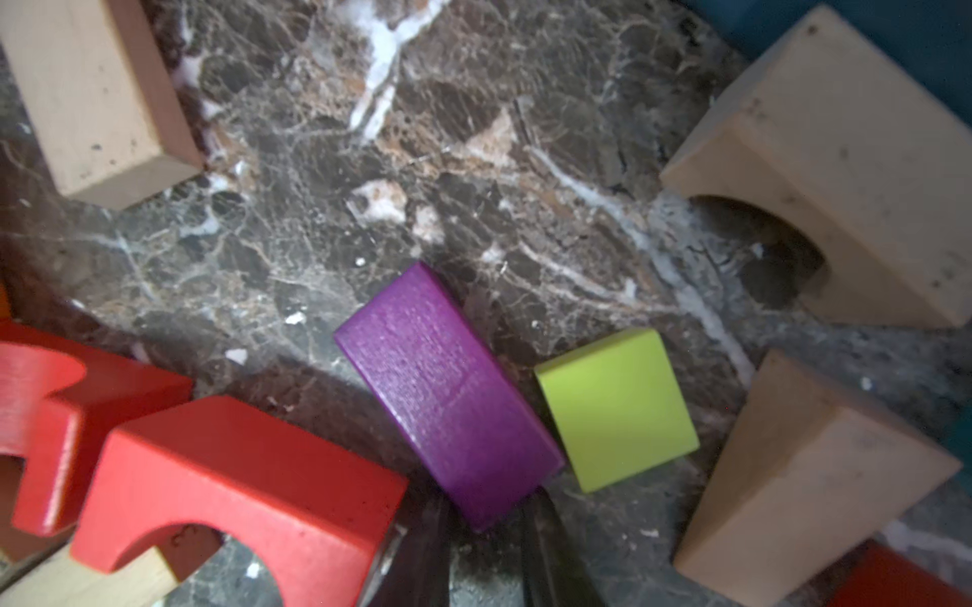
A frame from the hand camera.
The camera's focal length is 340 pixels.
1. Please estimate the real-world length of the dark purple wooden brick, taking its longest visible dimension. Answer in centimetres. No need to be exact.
6cm
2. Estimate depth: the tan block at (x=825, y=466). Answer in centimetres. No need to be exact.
8cm
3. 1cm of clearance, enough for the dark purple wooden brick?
no
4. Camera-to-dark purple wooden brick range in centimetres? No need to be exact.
8cm
